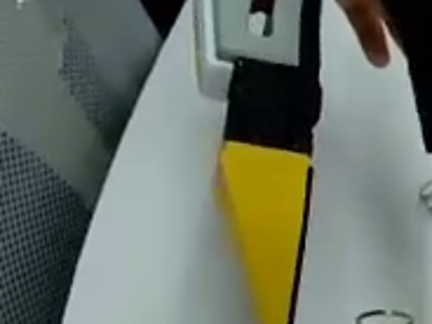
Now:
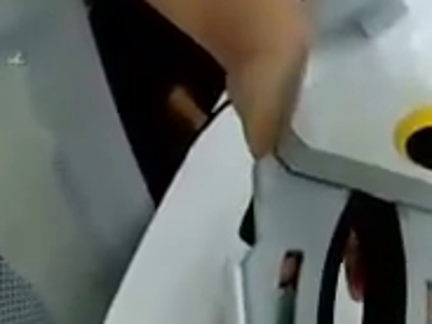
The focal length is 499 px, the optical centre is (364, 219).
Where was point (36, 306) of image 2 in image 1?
[46, 156]
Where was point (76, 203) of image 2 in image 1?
[79, 46]
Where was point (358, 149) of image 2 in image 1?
out of view
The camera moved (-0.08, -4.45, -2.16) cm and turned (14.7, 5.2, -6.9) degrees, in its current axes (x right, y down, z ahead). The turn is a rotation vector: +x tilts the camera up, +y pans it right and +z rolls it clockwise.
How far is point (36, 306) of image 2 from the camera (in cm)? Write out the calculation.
Match in image 1: (46, 156)
Lens distortion: too large to triangulate
Depth by eye ≈ 21.9 cm
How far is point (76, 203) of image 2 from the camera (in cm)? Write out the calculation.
Match in image 1: (79, 46)
Lens distortion: too large to triangulate
Depth by eye ≈ 25.3 cm
